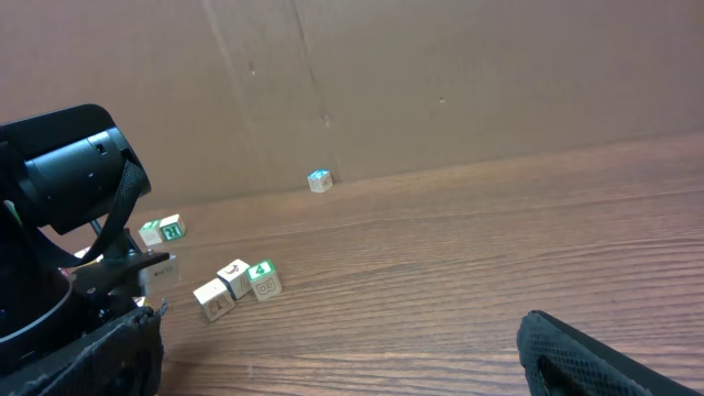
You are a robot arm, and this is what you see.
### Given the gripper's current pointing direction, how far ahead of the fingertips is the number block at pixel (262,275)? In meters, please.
Roughly 0.251 meters ahead of the tips.

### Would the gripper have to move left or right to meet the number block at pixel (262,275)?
Left.

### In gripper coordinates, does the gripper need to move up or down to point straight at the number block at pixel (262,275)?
Move the gripper down.

